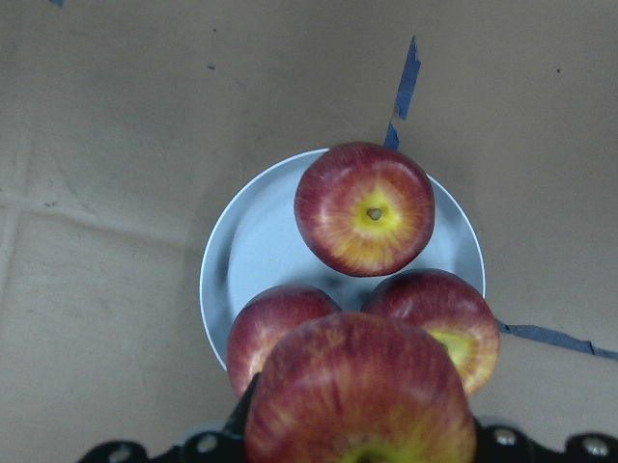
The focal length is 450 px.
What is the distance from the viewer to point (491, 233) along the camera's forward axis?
0.300 meters

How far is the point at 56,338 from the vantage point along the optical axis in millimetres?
305

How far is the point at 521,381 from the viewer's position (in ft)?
1.024

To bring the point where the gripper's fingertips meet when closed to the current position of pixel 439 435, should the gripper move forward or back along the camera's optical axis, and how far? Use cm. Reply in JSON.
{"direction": "back", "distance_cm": 6.1}

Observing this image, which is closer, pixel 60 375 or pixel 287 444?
pixel 287 444

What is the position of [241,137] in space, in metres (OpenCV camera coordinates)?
(-0.045, -0.062, 0.292)

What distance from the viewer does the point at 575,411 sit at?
12.37 inches

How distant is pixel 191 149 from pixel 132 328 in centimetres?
12.8

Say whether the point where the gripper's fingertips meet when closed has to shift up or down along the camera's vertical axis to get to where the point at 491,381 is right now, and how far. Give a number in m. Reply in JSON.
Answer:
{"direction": "down", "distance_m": 0.046}

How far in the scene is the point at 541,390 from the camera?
313 mm

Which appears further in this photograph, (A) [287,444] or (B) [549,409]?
(B) [549,409]

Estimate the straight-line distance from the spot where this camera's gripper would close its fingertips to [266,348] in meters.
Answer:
0.085

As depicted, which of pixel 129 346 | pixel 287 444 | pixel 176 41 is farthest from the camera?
pixel 129 346

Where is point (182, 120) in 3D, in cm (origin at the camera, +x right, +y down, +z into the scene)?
(-8.3, -7.3, 29.1)

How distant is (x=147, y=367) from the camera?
308 mm

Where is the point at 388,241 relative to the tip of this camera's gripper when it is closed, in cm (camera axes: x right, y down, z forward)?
(2.8, -5.3, 6.9)

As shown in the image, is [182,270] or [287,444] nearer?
[287,444]

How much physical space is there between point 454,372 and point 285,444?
4.5cm

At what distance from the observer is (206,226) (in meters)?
0.298

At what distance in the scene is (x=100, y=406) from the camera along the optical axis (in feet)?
1.018

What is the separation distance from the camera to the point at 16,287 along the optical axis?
30.1cm

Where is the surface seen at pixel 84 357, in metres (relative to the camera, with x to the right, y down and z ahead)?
(-0.155, 0.085, 0.307)

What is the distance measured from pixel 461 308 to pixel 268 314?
0.337 feet

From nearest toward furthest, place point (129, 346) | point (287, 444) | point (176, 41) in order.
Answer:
point (287, 444)
point (176, 41)
point (129, 346)

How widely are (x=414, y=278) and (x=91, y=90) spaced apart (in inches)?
9.24

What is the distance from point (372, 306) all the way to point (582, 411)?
0.185m

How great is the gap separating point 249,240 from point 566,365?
23.5 centimetres
